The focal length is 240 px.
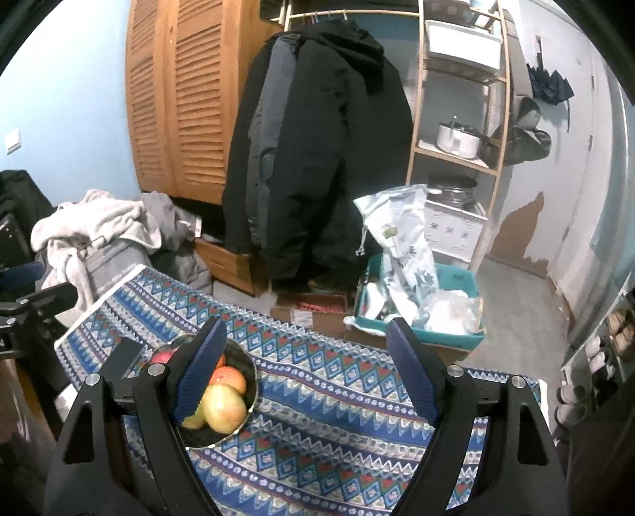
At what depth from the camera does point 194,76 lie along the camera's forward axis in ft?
1.951

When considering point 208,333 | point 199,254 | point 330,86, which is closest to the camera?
point 208,333

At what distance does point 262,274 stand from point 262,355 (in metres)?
0.596

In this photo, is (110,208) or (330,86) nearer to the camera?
(330,86)

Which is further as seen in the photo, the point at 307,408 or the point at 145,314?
the point at 145,314

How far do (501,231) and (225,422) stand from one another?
173.6 cm

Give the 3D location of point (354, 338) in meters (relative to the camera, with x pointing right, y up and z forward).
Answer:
(0.120, -0.207, 0.588)

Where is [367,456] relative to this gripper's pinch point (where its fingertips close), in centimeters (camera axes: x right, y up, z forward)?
(9.6, -28.4, 15.8)

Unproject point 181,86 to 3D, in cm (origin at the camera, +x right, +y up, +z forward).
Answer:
(-44.7, 61.0, 63.4)

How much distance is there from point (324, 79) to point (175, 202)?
882 mm

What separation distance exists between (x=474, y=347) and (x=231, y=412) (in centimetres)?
58.0

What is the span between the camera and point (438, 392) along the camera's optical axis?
0.202 ft

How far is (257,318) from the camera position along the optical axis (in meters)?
0.511

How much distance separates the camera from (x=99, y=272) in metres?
0.508

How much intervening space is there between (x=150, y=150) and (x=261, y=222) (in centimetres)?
73.5

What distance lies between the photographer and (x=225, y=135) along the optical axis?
0.679 meters

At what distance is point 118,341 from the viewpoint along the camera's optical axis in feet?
1.408

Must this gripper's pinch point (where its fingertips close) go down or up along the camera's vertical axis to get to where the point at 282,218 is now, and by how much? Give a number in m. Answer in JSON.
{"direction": "up", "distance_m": 0.131}

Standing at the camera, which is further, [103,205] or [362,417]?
[103,205]

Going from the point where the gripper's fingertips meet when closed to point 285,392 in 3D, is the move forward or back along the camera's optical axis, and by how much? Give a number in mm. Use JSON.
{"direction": "forward", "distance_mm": 237}

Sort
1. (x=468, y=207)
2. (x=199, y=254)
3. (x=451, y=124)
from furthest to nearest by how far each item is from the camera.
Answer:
(x=199, y=254) → (x=468, y=207) → (x=451, y=124)

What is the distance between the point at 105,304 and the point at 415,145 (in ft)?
3.237

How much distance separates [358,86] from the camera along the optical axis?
50.4 centimetres

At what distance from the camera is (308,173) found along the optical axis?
550 mm

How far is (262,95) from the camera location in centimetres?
54.2

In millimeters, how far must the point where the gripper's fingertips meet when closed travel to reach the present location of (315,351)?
339

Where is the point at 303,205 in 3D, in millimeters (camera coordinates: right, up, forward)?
(-10, 125, 586)
